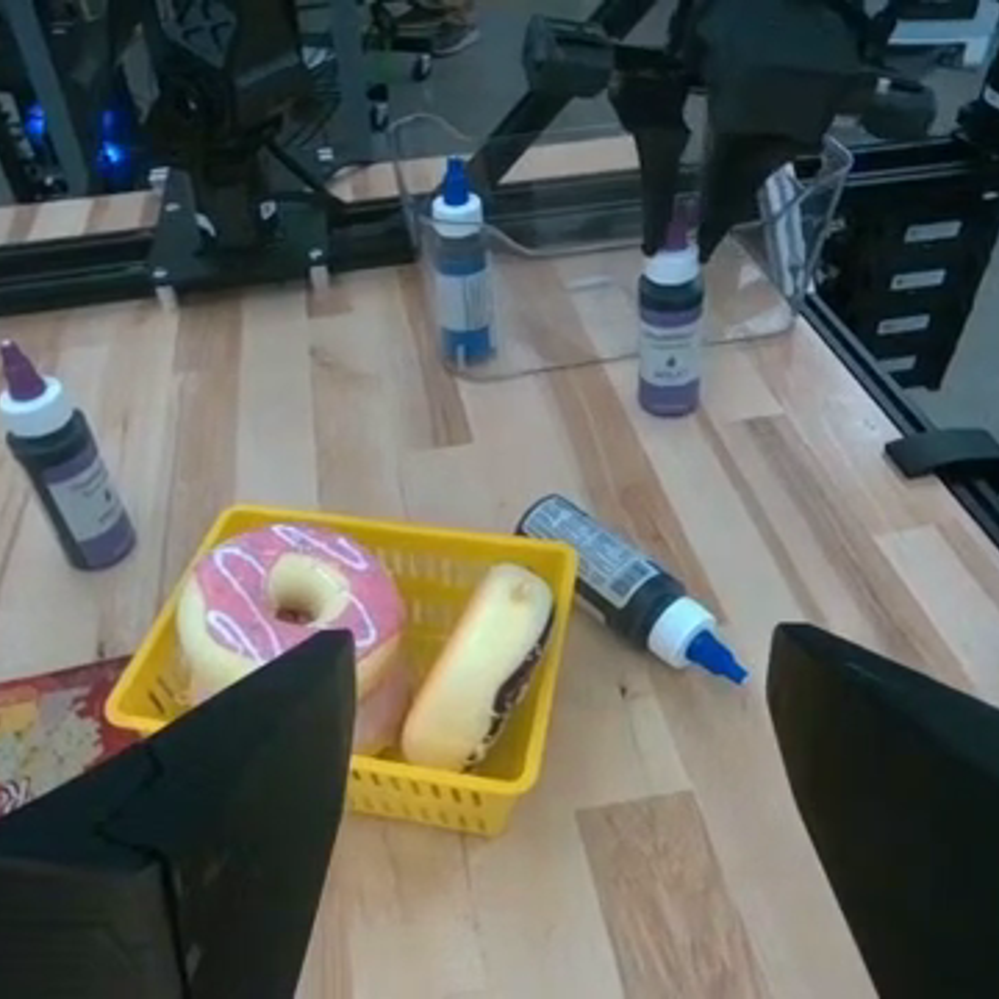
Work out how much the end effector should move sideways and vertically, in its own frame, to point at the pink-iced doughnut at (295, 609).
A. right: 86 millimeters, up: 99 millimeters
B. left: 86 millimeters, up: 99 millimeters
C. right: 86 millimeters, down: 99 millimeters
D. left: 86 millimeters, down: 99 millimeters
D
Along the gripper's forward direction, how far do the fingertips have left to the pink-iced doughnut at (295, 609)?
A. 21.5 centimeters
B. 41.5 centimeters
A
